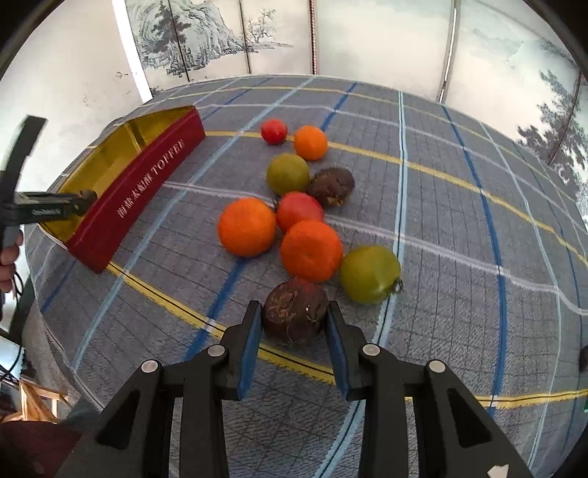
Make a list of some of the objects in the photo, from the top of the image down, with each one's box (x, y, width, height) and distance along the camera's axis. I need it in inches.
1. red toffee box: [63, 107, 142, 166], 6.0 in
2. red tomato: [261, 118, 27, 27], 8.9 in
3. green tomato: [266, 153, 44, 43], 6.7 in
4. red tomato: [276, 191, 48, 41], 5.9 in
5. green tomato: [340, 246, 62, 57], 4.5 in

